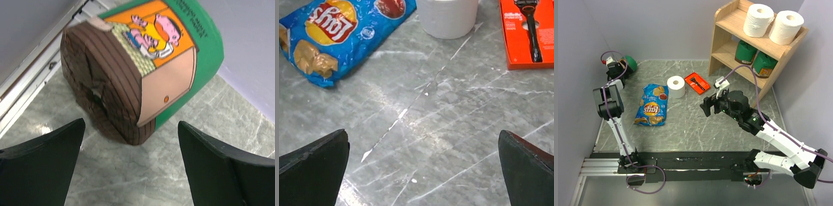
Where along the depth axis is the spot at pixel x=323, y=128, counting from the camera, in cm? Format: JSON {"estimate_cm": 45.0}
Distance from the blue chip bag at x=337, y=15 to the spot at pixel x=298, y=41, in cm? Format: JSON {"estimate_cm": 8.2}
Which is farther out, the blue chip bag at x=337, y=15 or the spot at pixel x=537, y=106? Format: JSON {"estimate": "blue chip bag at x=337, y=15"}
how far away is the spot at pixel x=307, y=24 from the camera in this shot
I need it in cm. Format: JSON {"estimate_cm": 49.6}
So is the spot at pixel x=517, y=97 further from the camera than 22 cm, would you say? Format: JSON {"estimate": true}
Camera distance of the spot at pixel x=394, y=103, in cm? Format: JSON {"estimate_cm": 44.8}
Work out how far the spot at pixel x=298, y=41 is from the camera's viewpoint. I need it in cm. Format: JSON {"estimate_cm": 46.4}
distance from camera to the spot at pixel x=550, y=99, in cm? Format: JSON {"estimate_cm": 41.3}
